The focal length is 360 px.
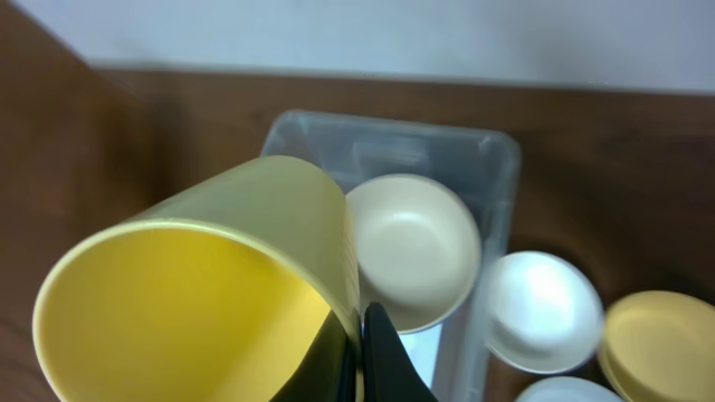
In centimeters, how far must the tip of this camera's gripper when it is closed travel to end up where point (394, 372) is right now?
3.3

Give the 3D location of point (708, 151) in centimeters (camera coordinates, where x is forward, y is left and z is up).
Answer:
(42.5, -41.9, 5.7)

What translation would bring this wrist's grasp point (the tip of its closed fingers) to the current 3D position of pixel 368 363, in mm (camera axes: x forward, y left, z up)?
(-29, -3, 5)

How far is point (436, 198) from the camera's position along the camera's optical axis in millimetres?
403

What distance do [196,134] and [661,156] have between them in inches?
27.44

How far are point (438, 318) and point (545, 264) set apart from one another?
140mm

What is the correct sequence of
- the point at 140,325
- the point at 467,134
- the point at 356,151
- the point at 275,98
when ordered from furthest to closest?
the point at 275,98 > the point at 356,151 > the point at 467,134 > the point at 140,325

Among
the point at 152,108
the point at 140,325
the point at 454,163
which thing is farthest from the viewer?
the point at 152,108

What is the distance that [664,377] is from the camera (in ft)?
1.16

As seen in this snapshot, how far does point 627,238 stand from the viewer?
411 mm

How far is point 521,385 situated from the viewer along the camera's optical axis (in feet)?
1.25

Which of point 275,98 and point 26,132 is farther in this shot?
point 26,132

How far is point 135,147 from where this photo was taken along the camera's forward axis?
2.227 ft

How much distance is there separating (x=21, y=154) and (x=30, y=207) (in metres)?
0.15

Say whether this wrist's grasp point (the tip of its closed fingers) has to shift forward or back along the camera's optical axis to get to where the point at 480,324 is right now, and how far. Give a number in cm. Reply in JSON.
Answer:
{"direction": "forward", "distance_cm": 28.8}

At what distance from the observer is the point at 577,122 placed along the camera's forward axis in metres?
0.48

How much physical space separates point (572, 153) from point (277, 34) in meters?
0.46

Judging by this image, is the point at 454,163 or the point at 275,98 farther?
the point at 275,98

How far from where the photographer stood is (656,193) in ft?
1.38

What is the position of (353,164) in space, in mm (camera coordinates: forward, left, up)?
(479, 1, 46)

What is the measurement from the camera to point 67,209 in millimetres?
659

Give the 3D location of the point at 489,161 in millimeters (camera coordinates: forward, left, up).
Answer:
(376, -141, 40)

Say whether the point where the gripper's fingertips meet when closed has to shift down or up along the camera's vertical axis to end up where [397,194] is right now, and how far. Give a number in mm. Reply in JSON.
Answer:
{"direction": "up", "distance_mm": 40}

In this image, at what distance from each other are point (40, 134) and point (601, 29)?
1.02 meters

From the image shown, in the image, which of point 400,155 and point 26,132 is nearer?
point 400,155

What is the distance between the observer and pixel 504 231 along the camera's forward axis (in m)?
0.33

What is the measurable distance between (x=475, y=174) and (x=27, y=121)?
0.96 m
